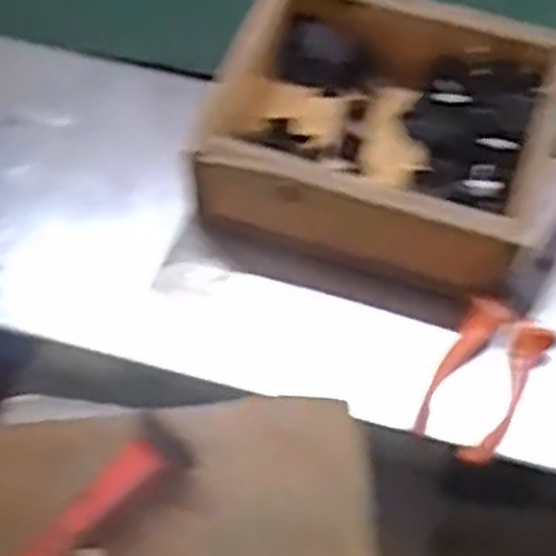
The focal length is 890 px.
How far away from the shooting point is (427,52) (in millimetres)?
543

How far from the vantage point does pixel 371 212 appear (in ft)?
1.888

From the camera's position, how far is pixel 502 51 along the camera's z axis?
1.757 ft

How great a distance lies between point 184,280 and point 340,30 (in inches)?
7.02

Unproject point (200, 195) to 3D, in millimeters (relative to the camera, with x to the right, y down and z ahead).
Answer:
(-42, -45, 495)

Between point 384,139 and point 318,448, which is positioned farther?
point 384,139

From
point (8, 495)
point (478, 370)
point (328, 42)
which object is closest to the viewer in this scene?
point (8, 495)

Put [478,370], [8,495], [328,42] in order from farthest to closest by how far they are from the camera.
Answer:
[328,42] > [478,370] > [8,495]

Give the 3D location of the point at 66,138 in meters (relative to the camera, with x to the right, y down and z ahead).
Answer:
(-0.130, -0.085, 0.556)

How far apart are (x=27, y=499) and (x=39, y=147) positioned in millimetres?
241

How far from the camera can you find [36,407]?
0.421 metres

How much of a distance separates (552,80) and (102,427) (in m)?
0.302

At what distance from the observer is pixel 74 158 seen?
55.9 centimetres

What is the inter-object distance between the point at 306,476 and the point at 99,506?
94 millimetres

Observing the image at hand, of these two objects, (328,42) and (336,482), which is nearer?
(336,482)

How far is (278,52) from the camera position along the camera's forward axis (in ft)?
1.800

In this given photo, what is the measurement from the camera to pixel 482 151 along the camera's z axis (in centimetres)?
51.7

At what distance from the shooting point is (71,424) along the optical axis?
412 mm

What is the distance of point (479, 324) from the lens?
18.63 inches

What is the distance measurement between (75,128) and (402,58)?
20.1 centimetres

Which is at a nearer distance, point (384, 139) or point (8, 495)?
point (8, 495)

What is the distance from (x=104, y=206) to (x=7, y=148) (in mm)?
70

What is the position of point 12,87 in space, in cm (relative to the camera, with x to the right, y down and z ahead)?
(-16.3, -11.6, 56.0)
